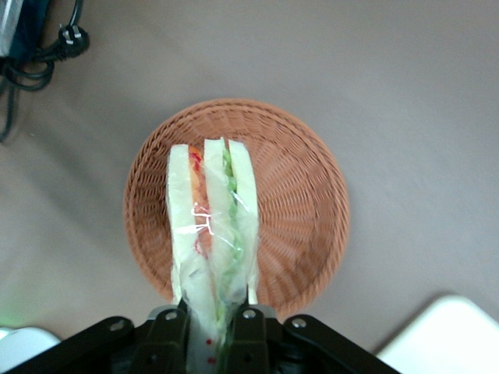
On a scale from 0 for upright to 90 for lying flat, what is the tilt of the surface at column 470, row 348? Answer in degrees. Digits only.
89
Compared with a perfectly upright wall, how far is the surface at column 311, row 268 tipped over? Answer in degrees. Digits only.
36
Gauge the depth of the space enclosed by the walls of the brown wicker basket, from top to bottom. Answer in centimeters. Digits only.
4
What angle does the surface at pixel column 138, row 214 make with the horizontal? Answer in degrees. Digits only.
66
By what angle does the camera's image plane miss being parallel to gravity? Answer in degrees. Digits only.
79
